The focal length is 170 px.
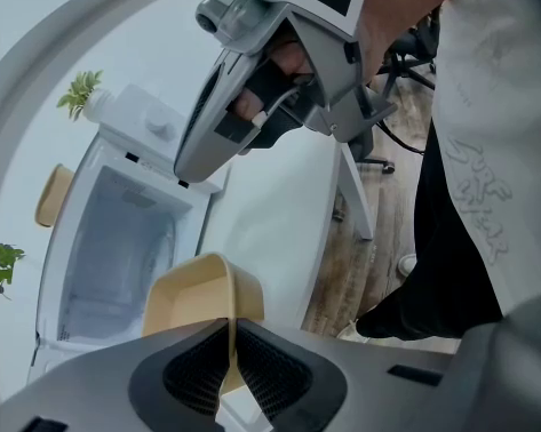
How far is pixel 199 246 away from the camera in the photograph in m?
0.333

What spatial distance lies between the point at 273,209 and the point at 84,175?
28.8 centimetres

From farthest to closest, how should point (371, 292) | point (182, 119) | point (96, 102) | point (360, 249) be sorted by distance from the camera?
point (360, 249)
point (371, 292)
point (182, 119)
point (96, 102)

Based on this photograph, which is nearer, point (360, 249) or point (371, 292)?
point (371, 292)

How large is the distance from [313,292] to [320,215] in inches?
31.57

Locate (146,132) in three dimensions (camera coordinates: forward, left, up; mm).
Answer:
(212, 183, 137)

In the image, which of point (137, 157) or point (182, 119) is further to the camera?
point (182, 119)

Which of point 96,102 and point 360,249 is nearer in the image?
point 96,102

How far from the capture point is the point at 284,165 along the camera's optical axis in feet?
0.929

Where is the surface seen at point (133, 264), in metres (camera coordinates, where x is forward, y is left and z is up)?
(0.389, 0.396, -0.139)

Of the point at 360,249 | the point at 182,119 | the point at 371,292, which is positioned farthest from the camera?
the point at 360,249

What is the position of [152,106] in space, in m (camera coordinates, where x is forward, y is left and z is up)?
(0.217, 0.181, 0.187)

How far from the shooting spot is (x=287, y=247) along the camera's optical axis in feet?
0.734

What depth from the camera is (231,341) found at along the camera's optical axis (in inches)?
3.67

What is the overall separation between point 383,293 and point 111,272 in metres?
1.065

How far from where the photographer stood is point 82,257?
10.90 inches

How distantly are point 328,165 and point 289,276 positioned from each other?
0.155 m

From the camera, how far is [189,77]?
0.640 metres

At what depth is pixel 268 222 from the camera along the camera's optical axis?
258 millimetres

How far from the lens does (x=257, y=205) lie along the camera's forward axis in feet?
0.929

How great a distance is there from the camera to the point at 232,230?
0.296 meters

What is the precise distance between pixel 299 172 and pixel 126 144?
0.270 metres

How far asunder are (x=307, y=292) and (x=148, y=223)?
0.446 m
